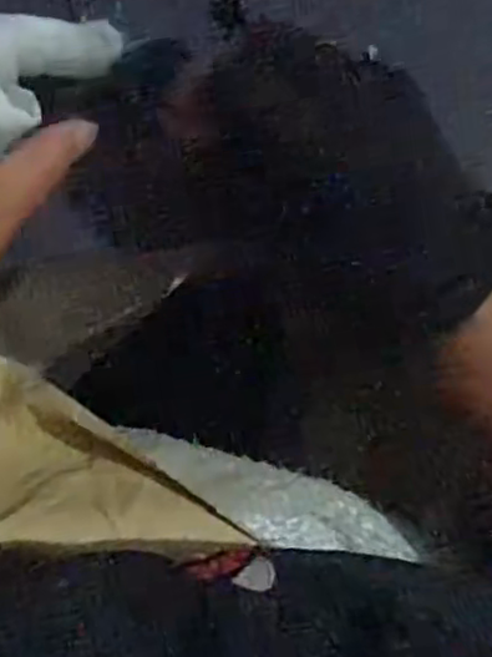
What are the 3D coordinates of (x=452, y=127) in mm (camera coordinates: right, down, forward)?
(92, -91, 349)

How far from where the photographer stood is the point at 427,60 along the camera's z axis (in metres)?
0.339

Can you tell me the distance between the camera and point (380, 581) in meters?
0.302

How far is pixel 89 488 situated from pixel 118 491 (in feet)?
0.046

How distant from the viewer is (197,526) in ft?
1.070

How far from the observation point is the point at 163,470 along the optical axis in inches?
13.52

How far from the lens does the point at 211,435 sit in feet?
1.202

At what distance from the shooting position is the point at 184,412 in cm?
36.9

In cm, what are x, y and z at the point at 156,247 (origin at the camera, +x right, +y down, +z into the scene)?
(-4.4, -3.9, 36.0)

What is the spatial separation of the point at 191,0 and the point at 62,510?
0.742 feet

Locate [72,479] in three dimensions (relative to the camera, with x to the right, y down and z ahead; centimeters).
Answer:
(-8.0, 6.8, 35.1)

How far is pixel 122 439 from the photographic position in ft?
1.144

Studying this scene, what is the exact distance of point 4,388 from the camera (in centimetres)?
38.9

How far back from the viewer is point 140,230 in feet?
1.179

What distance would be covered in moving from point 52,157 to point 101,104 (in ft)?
0.340

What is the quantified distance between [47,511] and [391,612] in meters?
0.140
